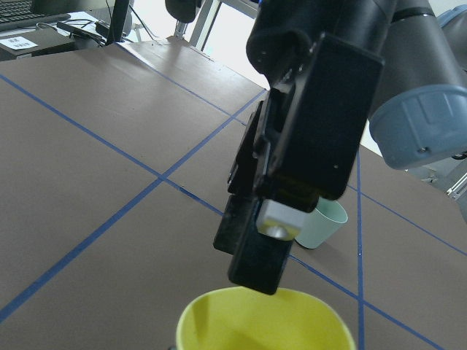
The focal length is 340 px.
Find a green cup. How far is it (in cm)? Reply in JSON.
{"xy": [326, 219], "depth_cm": 57.4}
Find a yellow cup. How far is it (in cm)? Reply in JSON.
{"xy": [236, 317], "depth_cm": 18.6}
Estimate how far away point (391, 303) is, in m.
0.609
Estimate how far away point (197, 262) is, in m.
0.486
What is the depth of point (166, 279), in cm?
44.1
